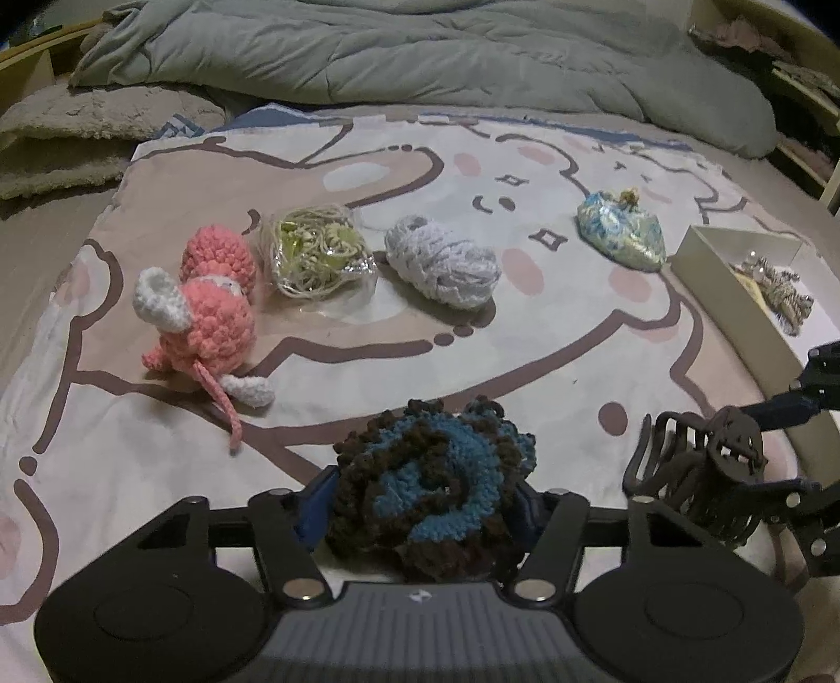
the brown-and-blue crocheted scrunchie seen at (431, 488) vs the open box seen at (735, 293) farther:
open box
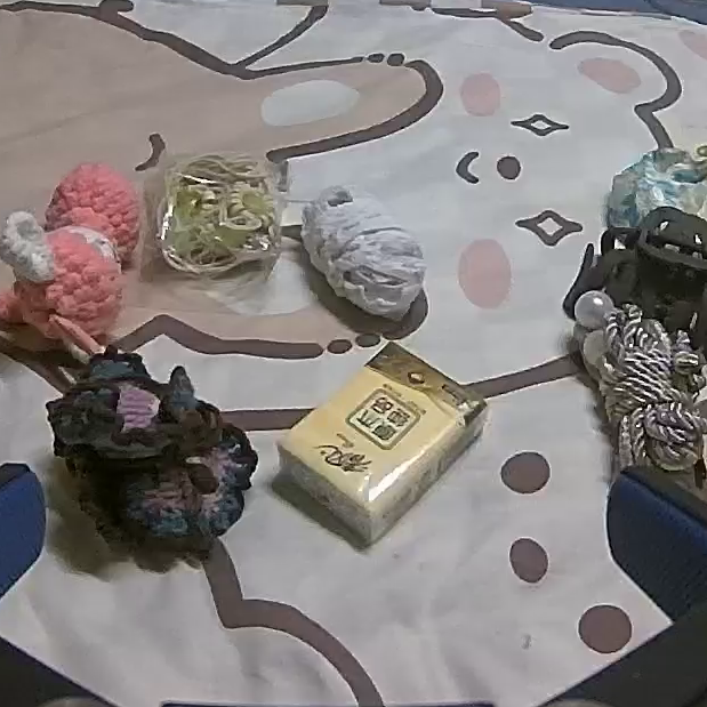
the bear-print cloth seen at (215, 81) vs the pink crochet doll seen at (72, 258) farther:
bear-print cloth
